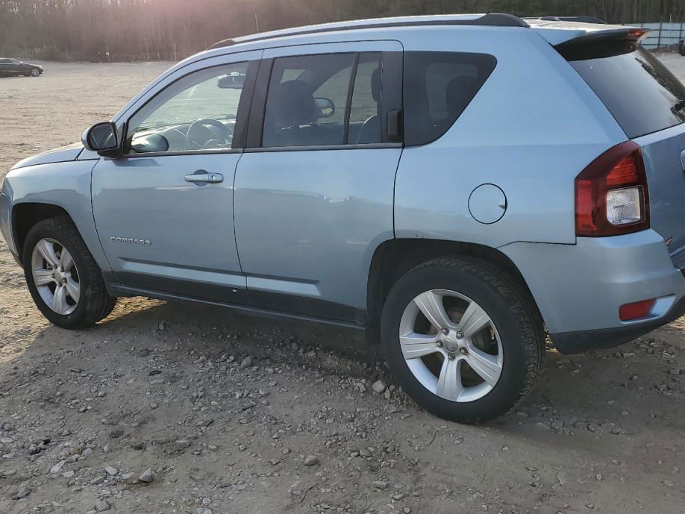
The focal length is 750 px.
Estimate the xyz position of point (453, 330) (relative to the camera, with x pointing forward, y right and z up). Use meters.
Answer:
(3.60, 0.54, -0.35)

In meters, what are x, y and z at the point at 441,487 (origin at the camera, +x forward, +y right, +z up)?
(3.25, 0.43, -1.00)

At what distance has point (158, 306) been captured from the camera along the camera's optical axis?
19.0 feet

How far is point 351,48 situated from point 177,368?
221cm

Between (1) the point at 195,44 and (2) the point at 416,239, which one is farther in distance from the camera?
(1) the point at 195,44

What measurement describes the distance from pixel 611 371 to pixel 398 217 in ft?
5.32

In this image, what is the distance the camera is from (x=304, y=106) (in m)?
4.02

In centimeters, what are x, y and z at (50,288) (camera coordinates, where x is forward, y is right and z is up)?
(546, -207, -22)

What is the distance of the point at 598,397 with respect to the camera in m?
3.90

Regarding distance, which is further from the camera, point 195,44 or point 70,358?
point 195,44

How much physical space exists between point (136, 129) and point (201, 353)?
4.82 ft

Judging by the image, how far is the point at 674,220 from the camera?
10.9 feet

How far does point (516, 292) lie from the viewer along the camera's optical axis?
3.39m

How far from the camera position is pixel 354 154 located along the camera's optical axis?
371 centimetres

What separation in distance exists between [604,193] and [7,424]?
3.27 m

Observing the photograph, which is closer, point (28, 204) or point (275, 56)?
point (275, 56)

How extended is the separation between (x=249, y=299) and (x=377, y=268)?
3.09 ft

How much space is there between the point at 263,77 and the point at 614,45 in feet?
6.16

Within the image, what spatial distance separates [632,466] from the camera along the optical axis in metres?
3.28

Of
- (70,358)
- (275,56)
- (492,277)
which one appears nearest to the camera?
(492,277)

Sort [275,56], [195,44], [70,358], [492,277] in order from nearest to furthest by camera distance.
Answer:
[492,277], [275,56], [70,358], [195,44]

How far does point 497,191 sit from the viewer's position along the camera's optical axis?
3239 millimetres

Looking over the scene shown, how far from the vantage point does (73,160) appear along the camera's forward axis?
5.04 m
